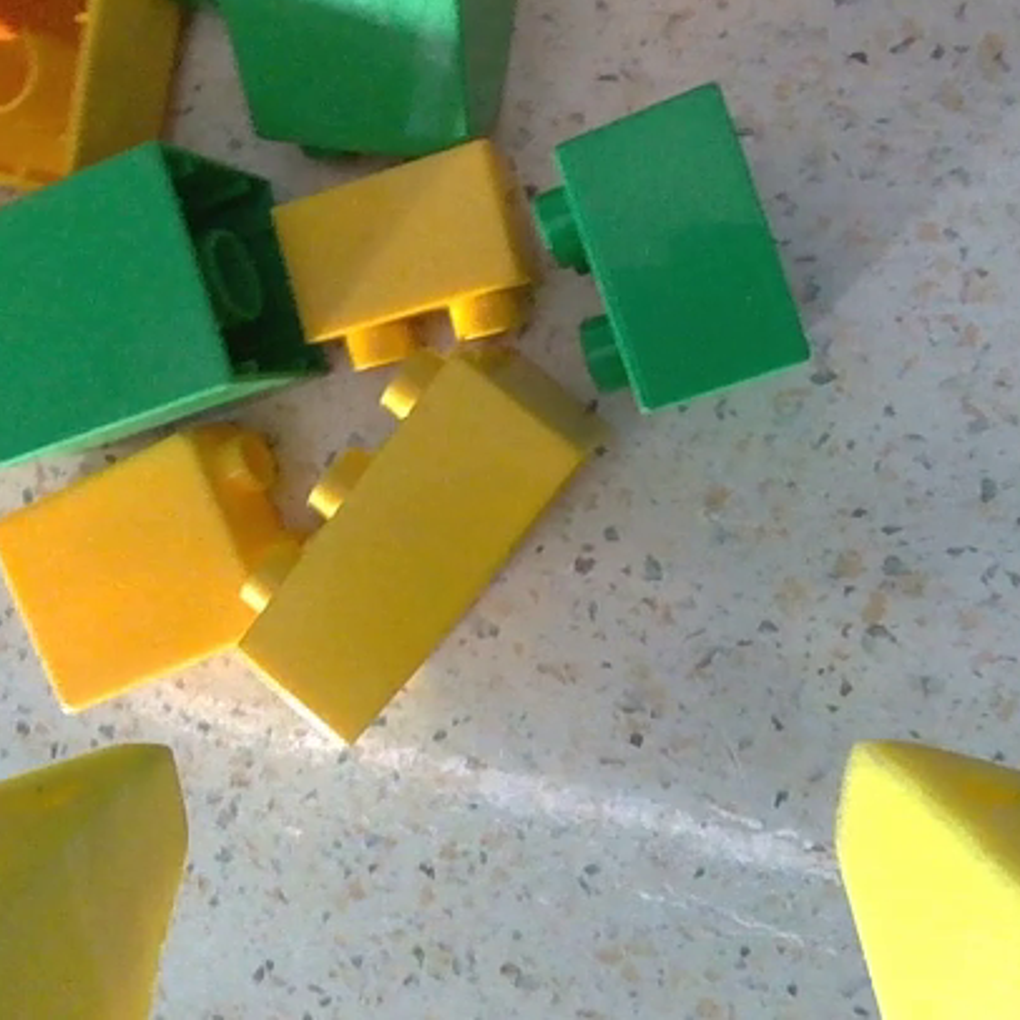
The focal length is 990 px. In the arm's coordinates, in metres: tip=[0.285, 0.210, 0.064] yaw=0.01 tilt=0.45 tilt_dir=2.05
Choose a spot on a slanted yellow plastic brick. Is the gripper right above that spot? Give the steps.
Slanted yellow plastic brick: pixel (418, 543)
Going straight down, the gripper lands at: (583, 639)
Error right in the image ~ -0.016 m
Error up in the image ~ 0.019 m
Image right, in the arm's axes = (cos(yaw), sin(yaw)) = (cos(0.01), sin(0.01)) = (1.000, 0.010)
Image up, in the arm's axes = (-sin(yaw), cos(yaw)) = (-0.010, 1.000)
Move = error right * image right + error up * image up = -0.016 * (1.000, 0.010) + 0.019 * (-0.010, 1.000) = (-0.016, 0.019) m
Target = tip + move = (0.285, 0.210) + (-0.016, 0.019) = (0.269, 0.229) m
Length of the move = sqrt((-0.016)**2 + 0.019**2) = 0.025 m
Lined up (within 0.02 m)? 0.025 >= 0.02, so no
